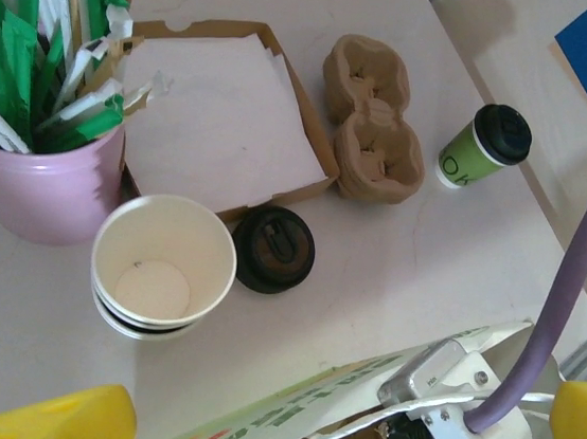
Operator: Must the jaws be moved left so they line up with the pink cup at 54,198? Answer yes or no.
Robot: Yes
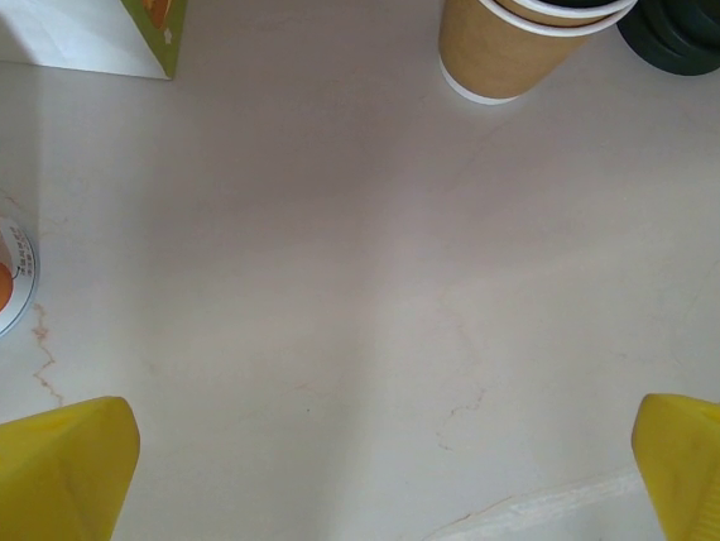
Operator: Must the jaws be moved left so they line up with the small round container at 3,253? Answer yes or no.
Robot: Yes
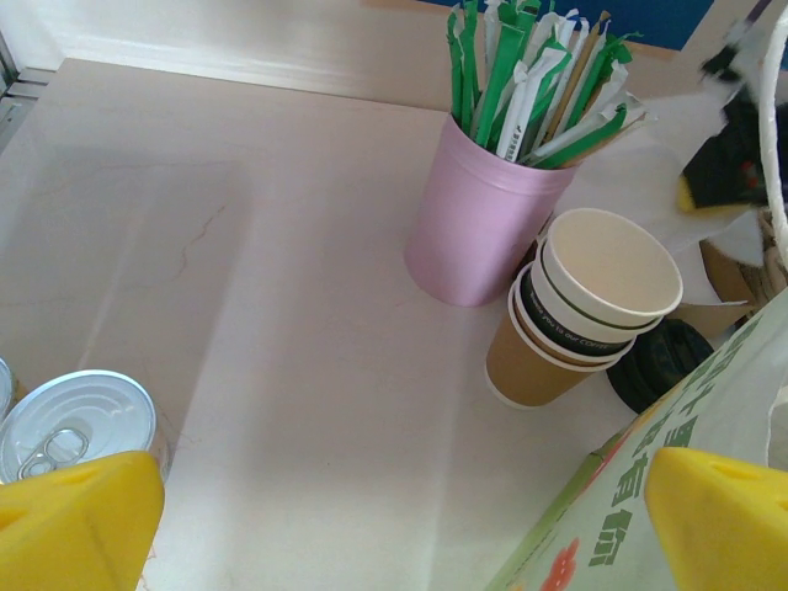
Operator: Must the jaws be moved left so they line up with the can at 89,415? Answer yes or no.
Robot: Yes
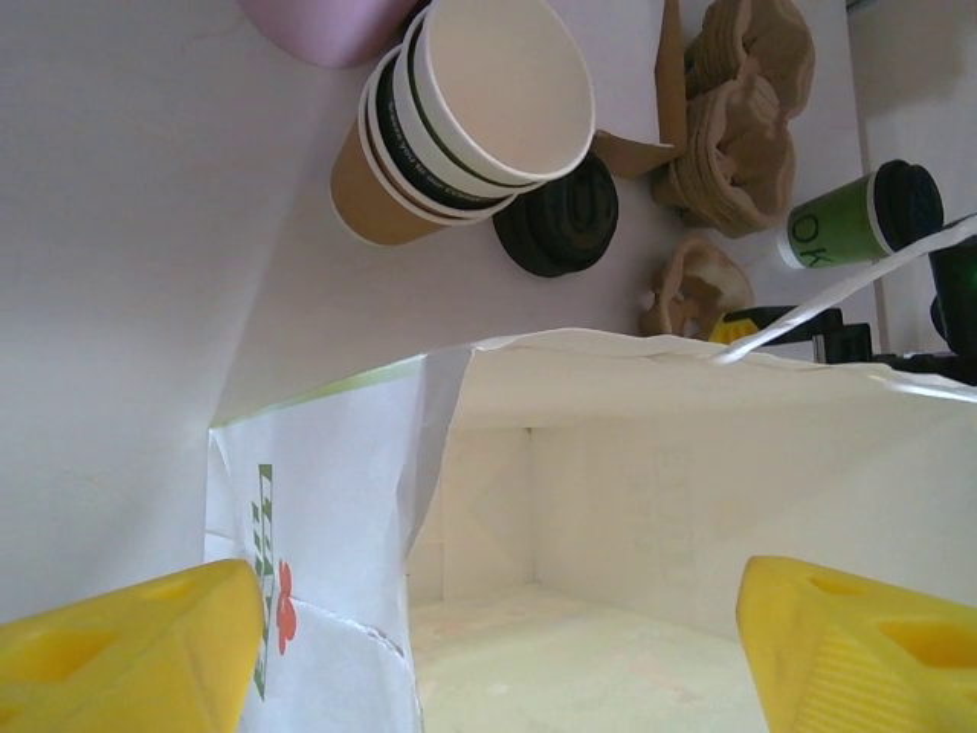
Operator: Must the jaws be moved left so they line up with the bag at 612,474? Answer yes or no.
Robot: No
